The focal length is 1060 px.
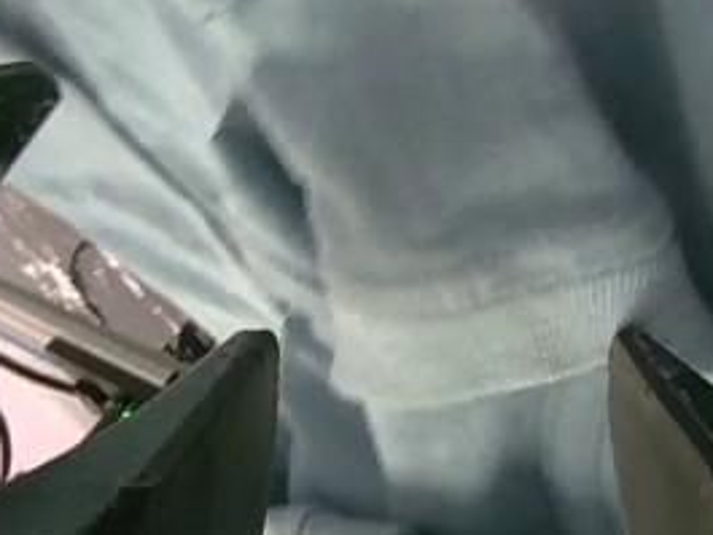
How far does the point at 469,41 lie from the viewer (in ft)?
0.46

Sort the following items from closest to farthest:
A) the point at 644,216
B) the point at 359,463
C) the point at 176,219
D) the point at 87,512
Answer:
the point at 87,512, the point at 644,216, the point at 359,463, the point at 176,219

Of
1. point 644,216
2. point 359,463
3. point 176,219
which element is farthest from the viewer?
point 176,219

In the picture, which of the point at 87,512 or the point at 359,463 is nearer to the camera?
the point at 87,512

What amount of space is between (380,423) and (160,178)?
158mm

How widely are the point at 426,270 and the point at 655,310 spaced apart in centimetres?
3.3

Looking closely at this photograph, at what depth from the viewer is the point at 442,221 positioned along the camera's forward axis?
0.15m

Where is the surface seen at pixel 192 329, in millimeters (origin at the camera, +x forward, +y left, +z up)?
(451, 68, -26)

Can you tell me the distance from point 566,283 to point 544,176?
0.61 inches

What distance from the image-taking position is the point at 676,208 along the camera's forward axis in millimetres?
149

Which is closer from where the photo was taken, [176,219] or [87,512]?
[87,512]

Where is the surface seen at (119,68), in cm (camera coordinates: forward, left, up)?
(28.0, 6.1, 5.2)

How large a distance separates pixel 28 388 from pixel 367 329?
648 millimetres

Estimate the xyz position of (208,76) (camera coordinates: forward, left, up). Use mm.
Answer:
(247, 34, 44)

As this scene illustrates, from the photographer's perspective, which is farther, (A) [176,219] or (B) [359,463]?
(A) [176,219]

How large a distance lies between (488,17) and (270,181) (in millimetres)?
103

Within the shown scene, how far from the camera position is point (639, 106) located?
0.473ft

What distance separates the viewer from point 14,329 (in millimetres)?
710

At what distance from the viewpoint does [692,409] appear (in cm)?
10.9

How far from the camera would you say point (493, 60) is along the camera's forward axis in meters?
0.14

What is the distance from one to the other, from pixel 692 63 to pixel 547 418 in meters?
0.06

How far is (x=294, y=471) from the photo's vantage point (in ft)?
0.72

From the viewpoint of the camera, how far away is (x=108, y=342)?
1.908 feet
